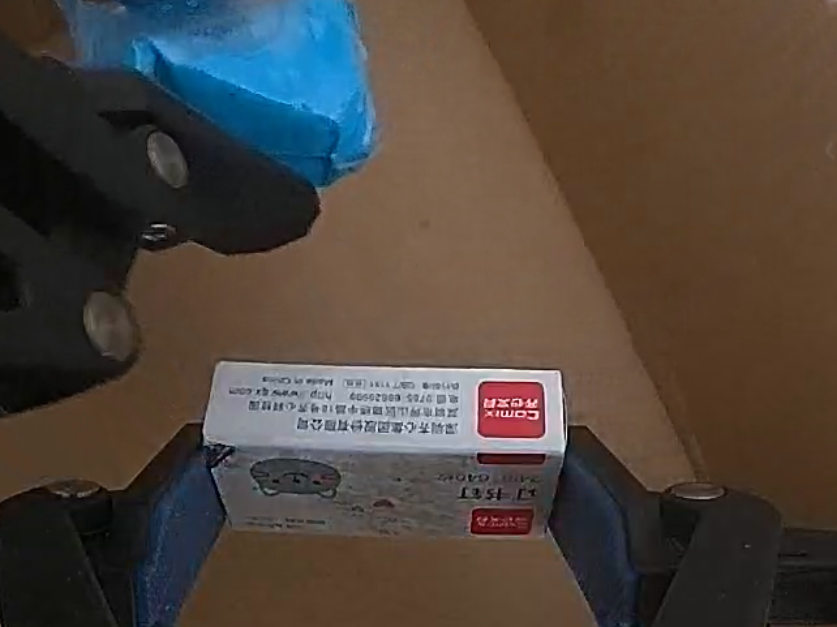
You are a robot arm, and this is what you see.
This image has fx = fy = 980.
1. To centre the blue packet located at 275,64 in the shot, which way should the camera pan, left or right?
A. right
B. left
B. left
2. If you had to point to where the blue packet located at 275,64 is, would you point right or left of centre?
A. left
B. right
A. left
